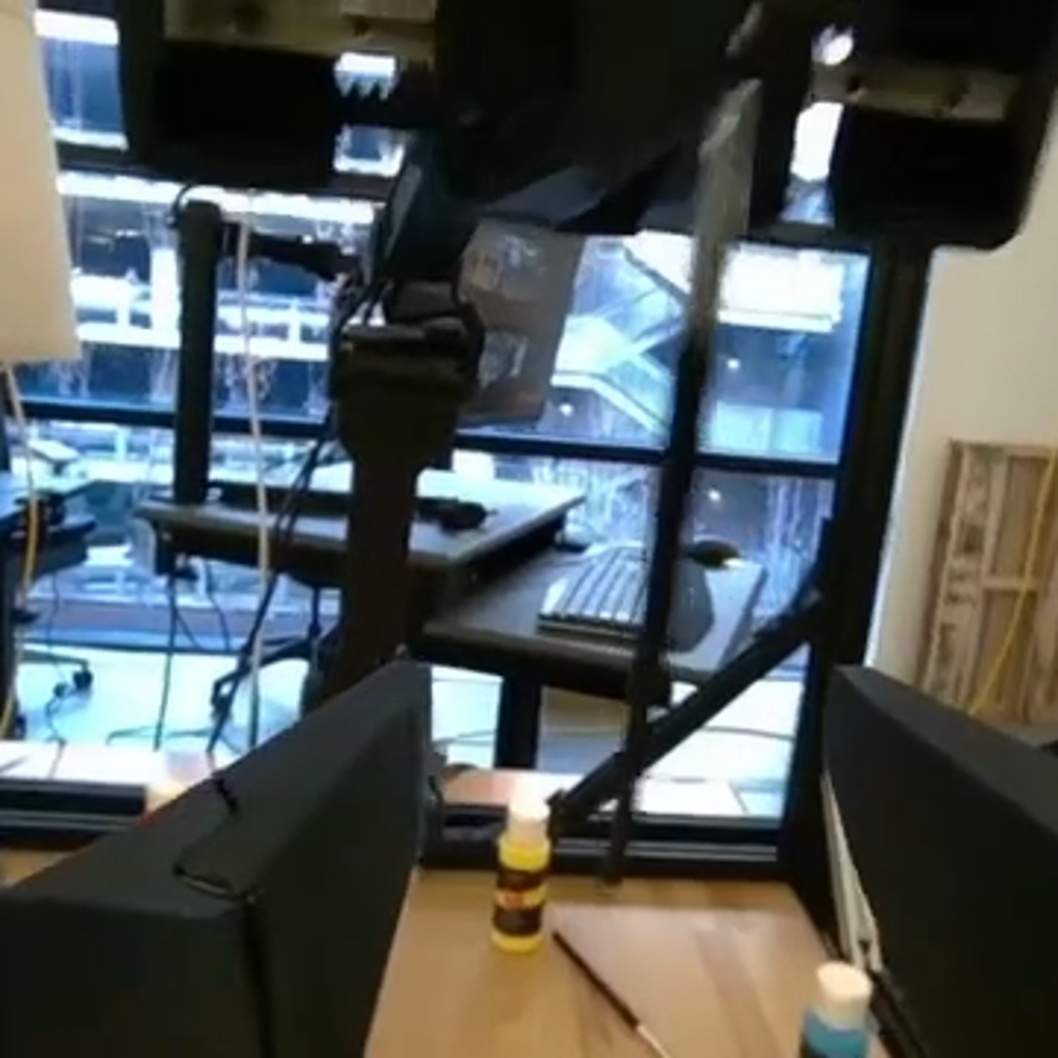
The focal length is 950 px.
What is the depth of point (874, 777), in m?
0.093
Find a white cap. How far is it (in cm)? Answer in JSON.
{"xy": [844, 985], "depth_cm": 48.1}
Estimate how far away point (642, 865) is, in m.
0.744
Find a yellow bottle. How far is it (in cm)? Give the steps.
Position in the image: (524, 850)
Edges: (517, 951), (528, 799)
Size in pixels = sqrt((528 - 517)^2 + (951 - 799)^2) = 152 px
Physical size ≈ 10.2 cm
Distance = focal length * physical size / size in pixels = 950 * 10.2 / 152 = 63.8 cm
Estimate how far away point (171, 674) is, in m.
3.249
